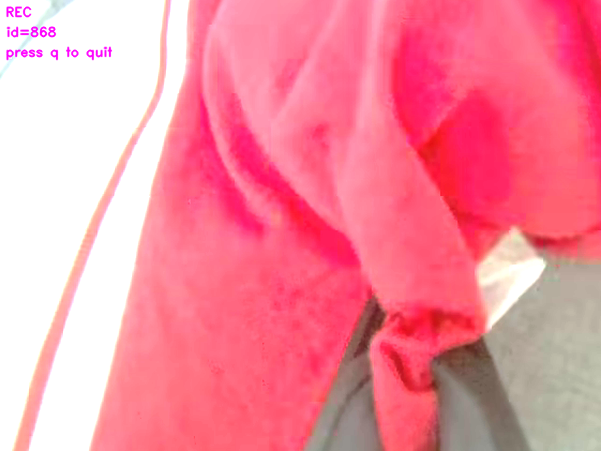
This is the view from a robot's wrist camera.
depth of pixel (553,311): 4.3 in
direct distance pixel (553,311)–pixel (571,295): 0.2 in
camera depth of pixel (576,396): 3.9 in
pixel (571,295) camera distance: 4.3 in
